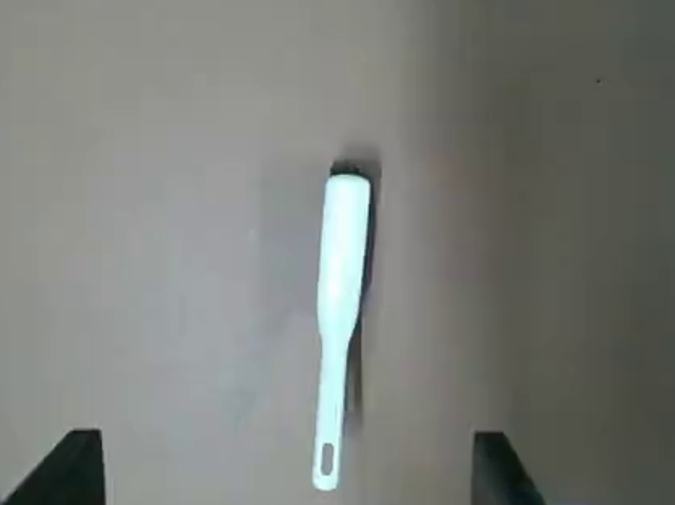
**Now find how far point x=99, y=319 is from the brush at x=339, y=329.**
distance from the brush at x=339, y=329 to point x=99, y=319 is roughly 242 mm

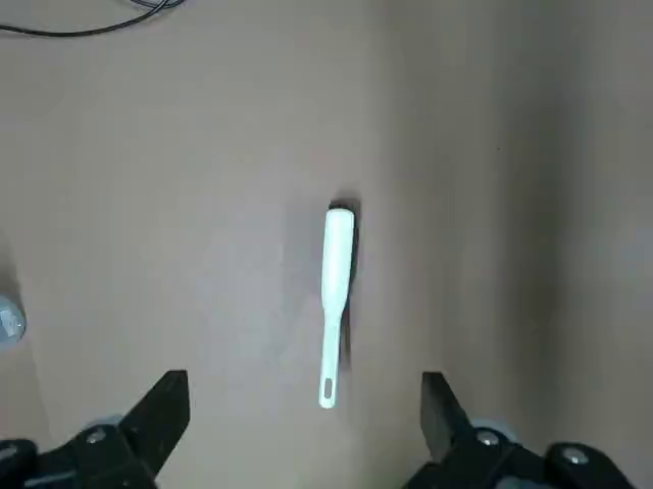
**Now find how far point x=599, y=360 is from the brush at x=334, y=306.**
distance from the brush at x=334, y=306 to point x=599, y=360 is roughly 429 mm

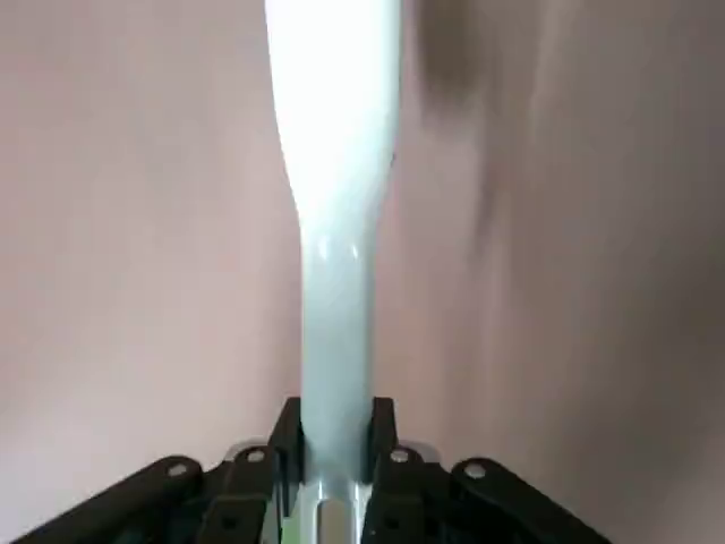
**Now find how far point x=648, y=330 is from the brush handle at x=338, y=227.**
distance from the brush handle at x=338, y=227 to point x=648, y=330 is roughly 243 mm

